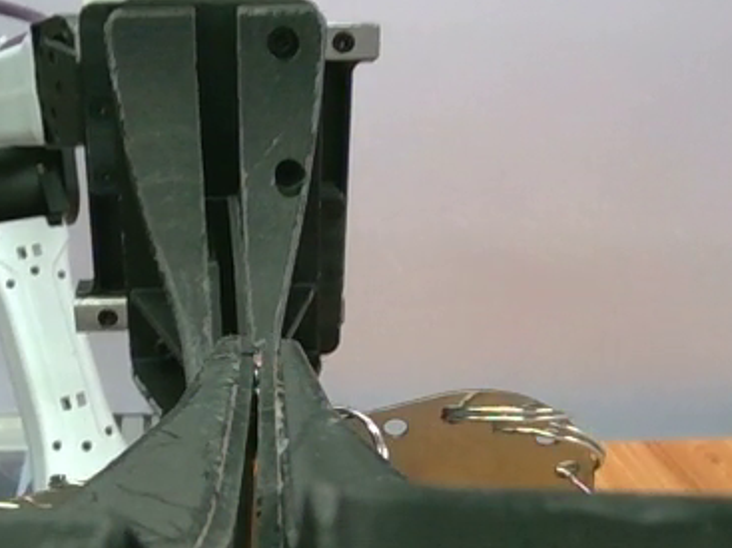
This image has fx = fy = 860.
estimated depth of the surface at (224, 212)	20 centimetres
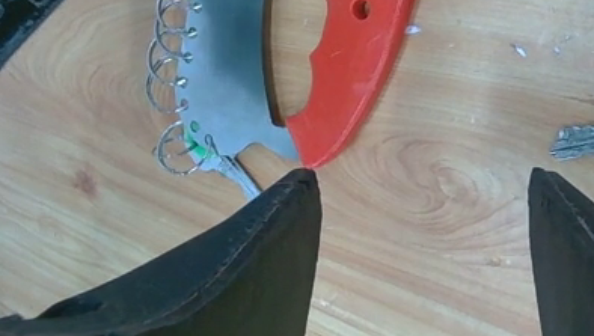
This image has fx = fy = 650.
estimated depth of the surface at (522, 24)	17 centimetres
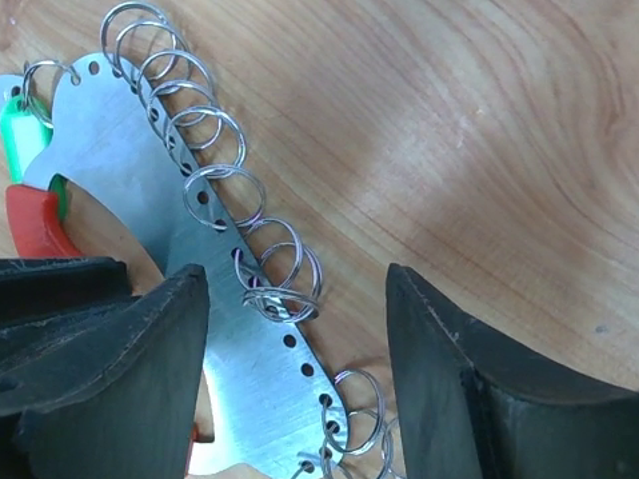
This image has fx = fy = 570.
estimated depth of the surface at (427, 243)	15 centimetres
